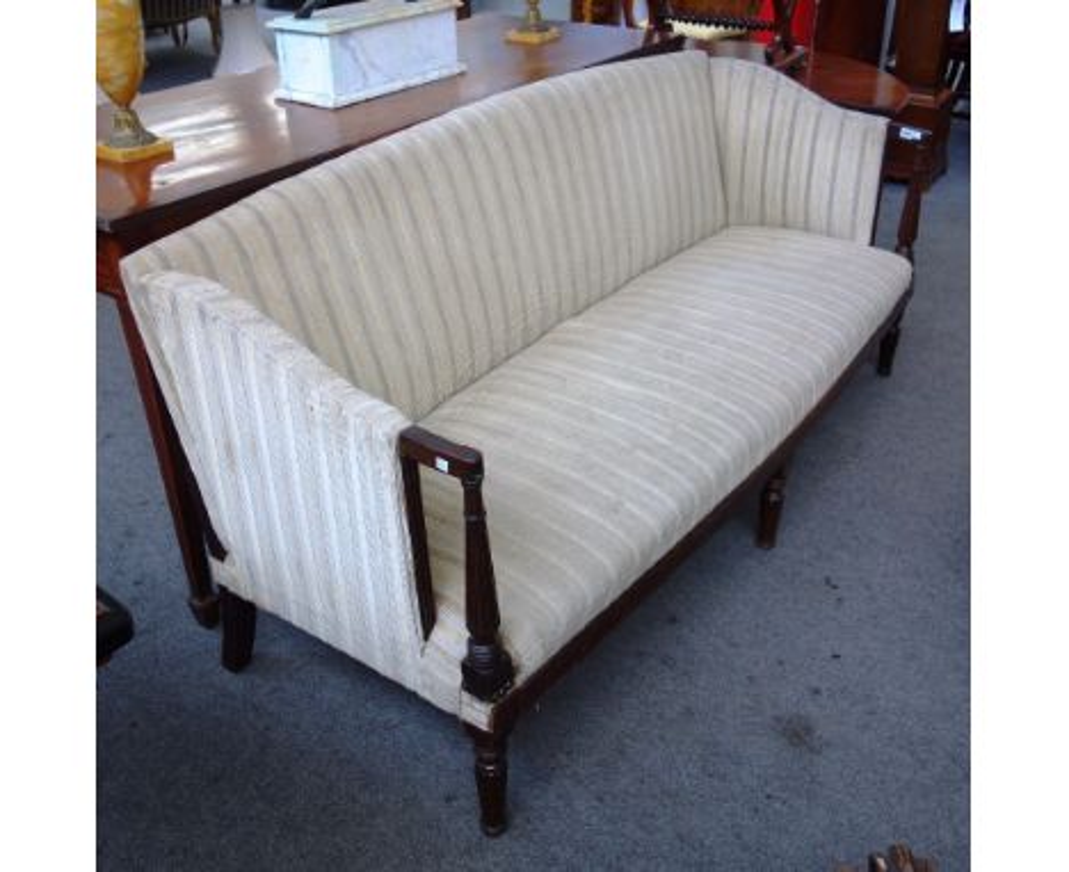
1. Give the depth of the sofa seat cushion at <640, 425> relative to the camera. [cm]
336.5
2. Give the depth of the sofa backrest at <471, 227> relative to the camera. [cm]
351.8
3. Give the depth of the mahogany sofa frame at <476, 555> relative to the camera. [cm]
279.5
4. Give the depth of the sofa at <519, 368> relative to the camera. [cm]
359.6
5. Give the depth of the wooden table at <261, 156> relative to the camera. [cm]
344.7
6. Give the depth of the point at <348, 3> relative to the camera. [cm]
376.4
